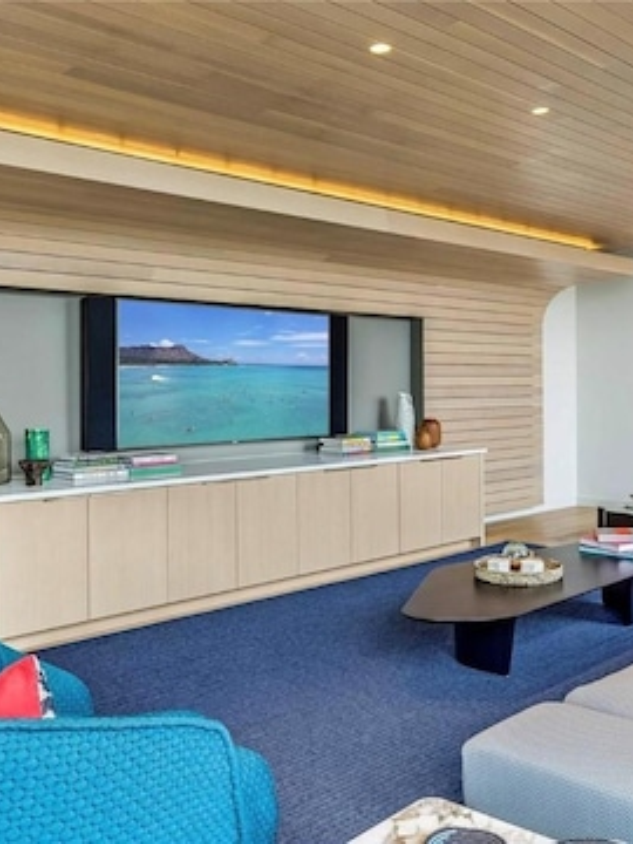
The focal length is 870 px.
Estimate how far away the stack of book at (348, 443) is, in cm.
608.6
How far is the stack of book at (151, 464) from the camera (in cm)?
481.8
